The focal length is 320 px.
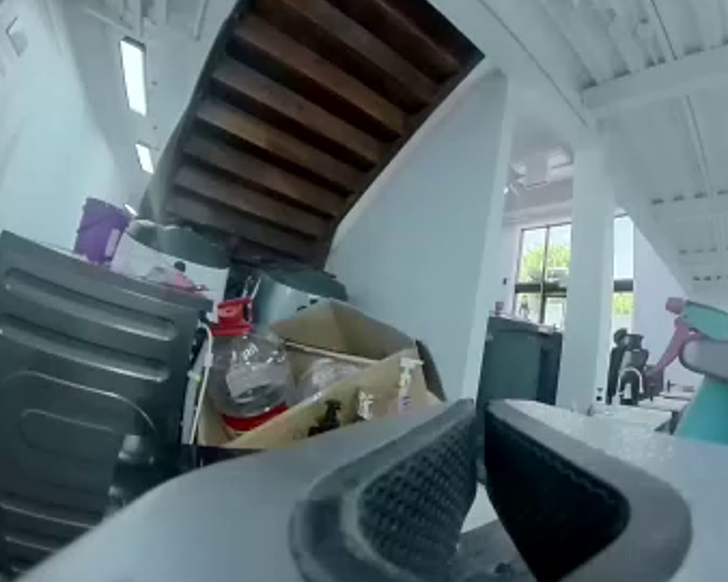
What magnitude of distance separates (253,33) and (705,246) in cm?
521.9

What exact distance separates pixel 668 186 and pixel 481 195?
2.448m

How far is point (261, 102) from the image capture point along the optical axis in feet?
5.635

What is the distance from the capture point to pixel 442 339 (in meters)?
1.432

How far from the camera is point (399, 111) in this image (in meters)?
1.868

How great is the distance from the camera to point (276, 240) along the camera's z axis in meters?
2.621

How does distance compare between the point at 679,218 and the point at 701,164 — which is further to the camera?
the point at 679,218

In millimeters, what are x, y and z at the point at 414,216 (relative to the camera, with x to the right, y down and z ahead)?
(283, -433, 1860)

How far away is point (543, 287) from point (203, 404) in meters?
3.929

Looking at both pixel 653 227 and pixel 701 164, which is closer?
pixel 701 164

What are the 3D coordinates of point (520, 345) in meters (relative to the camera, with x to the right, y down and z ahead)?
(0.783, 0.305, 1.542)

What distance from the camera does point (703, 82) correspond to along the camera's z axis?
88.3 cm

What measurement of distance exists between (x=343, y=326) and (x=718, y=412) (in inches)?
46.92

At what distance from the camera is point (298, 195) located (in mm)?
2286

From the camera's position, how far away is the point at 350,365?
3.224 ft

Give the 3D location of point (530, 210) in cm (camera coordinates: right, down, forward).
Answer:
(217.4, -106.4, 381.3)

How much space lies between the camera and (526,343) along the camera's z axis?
5.162 feet

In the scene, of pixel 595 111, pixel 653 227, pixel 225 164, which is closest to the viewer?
pixel 595 111

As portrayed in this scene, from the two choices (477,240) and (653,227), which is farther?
(653,227)

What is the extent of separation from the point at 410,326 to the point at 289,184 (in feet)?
4.340

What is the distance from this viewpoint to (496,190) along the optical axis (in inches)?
54.76

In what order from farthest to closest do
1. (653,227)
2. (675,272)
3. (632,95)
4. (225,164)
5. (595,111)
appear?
(675,272), (653,227), (225,164), (595,111), (632,95)

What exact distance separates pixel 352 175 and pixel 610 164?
72.95 inches
